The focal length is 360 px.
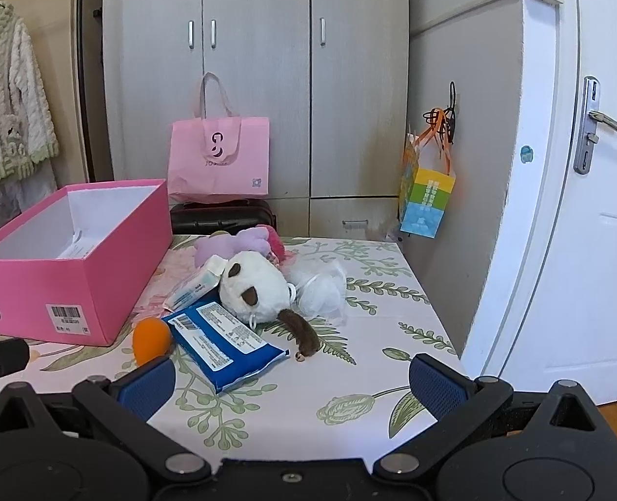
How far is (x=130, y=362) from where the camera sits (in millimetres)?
315

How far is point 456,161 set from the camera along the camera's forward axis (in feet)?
2.85

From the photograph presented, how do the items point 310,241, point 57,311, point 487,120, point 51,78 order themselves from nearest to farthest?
point 57,311 < point 310,241 < point 487,120 < point 51,78

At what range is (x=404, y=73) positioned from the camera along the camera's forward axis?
113.3cm

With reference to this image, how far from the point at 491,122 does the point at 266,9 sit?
78.1cm

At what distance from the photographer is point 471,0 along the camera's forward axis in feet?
2.27

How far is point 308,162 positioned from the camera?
3.956 ft

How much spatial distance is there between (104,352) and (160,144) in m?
0.94

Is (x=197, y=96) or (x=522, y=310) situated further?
(x=197, y=96)

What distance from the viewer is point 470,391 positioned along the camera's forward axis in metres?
0.09

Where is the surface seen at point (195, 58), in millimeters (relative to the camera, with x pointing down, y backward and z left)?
(-621, -1010, 351)

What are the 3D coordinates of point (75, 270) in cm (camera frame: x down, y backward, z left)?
(1.5, -28.6, 21.5)

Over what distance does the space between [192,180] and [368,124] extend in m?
0.61

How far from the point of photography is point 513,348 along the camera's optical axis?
77.6 cm

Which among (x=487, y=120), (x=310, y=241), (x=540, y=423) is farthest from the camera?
(x=487, y=120)

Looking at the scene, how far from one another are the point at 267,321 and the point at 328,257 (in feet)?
0.63

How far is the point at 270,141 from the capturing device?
116.0cm

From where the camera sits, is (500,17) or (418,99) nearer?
(500,17)

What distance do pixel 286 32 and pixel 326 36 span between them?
0.434 feet

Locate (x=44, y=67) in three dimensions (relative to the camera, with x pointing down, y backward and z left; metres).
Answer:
(-0.707, -0.957, 0.965)

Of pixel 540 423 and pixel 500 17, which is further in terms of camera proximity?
pixel 500 17

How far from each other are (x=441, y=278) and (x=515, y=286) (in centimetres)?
25.6

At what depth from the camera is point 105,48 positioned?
36.55 inches
